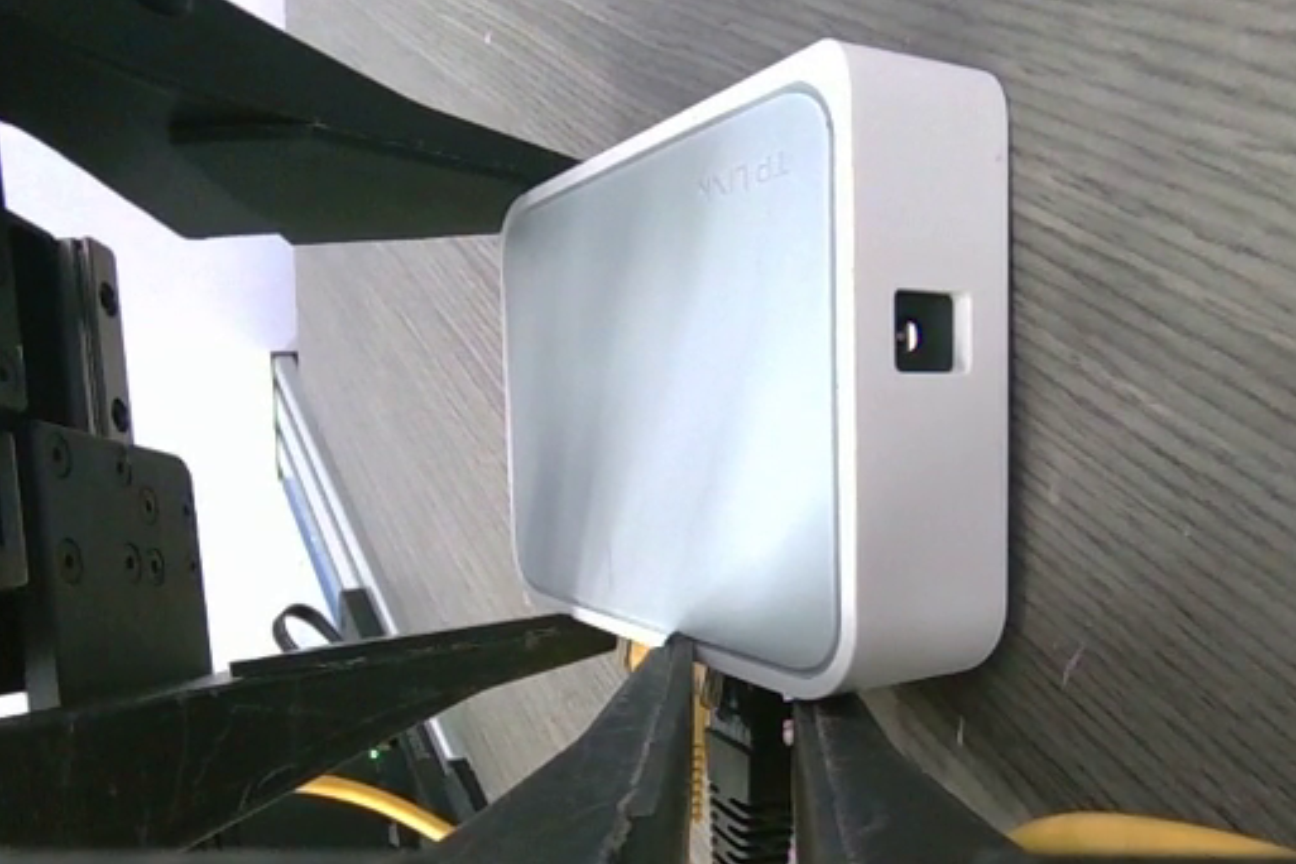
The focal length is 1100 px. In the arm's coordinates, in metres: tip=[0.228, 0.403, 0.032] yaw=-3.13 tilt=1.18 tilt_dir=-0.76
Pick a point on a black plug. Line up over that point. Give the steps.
Black plug: at (746, 792)
Spot straight below the gripper: (744, 678)
Gap right in the picture: about 0.009 m
Gap up in the picture: about -0.012 m
Picture right, in the arm's axes = (cos(yaw), sin(yaw)) = (cos(-3.13), sin(-3.13)) = (-1.000, -0.012)
Picture up, in the arm's axes = (-sin(yaw), cos(yaw)) = (0.012, -1.000)
Move = gap right * picture right + gap up * picture up = 0.009 * (-1.000, -0.012) + (-0.012) * (0.012, -1.000) = (-0.009, 0.012) m
Goal = tip + move = (0.228, 0.403) + (-0.009, 0.012) = (0.219, 0.415) m
Length of the move = sqrt((-0.009)^2 + 0.012^2) = 0.015 m
Lined up already (within 0.02 m)? 0.015 < 0.02, so yes
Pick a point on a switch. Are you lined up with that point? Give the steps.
Switch: at (701, 397)
Spot straight below the gripper: (744, 678)
Gap right in the picture: about 0.005 m, after correcting for the viewing angle (in raw pixels, the point is left of the landing spot)
Gap up in the picture: about 0.038 m
Picture right, in the arm's axes = (cos(yaw), sin(yaw)) = (cos(-3.13), sin(-3.13)) = (-1.000, -0.012)
Picture up, in the arm's axes = (-sin(yaw), cos(yaw)) = (0.012, -1.000)
Move = gap right * picture right + gap up * picture up = 0.005 * (-1.000, -0.012) + 0.038 * (0.012, -1.000) = (-0.005, -0.038) m
Goal = tip + move = (0.228, 0.403) + (-0.005, -0.038) = (0.223, 0.365) m
Length of the move = sqrt((-0.005)^2 + (-0.038)^2) = 0.038 m
Lined up (within 0.02 m)? 0.038 >= 0.02, so no
